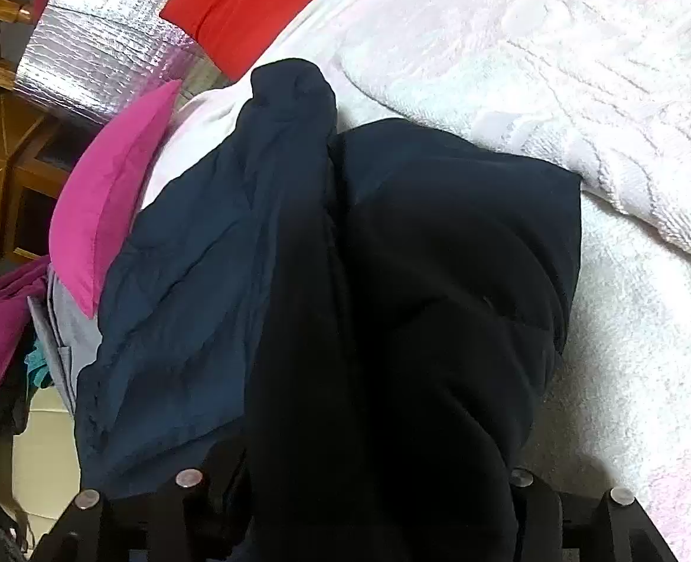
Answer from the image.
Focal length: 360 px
[request] Range to pixel (59, 356), in cm? Reply in plain English.
[reply] About 61.0cm from the camera.
[request] Give me the depth of pixel (346, 367). Use cm. Reply in plain English.
[reply] That's 8.8cm.
[request] Compute the depth of pixel (517, 83) in camera coordinates. Use cm. Reply in plain English.
[reply] 14.8cm from the camera.
[request] What distance separates pixel (203, 114) from the camera, in cm? Reply in plain English.
[reply] That's 51.7cm.
[request] How much distance separates the camera from pixel (440, 103), in cm? Reply in plain English.
[reply] Depth: 18.2cm.
[request] What's the range from the camera to pixel (578, 473), in cm? Reply in plain English.
[reply] 8.8cm or so.
[request] Measure the straight-line distance from pixel (517, 83) to pixel (203, 114). Use cm. Reply in plain English.
[reply] Around 51.6cm, point to point.
